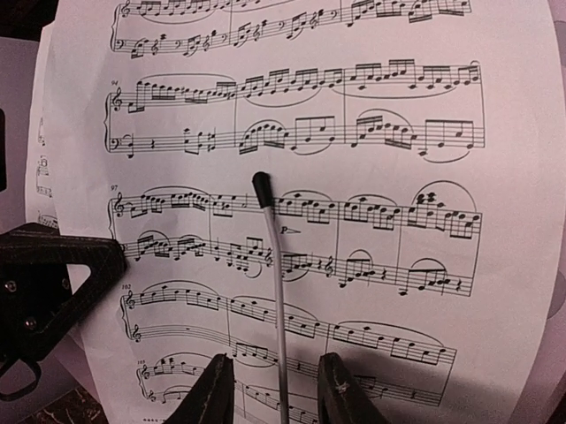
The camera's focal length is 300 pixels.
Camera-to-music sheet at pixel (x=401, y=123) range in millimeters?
The depth at the music sheet at pixel (x=401, y=123) is 82 millimetres.
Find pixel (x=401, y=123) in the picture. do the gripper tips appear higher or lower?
The gripper tips are lower in the picture.
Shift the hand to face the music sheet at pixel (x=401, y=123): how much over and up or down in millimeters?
To line the gripper up with the music sheet at pixel (x=401, y=123), it should move 37 millimetres right and 76 millimetres up.
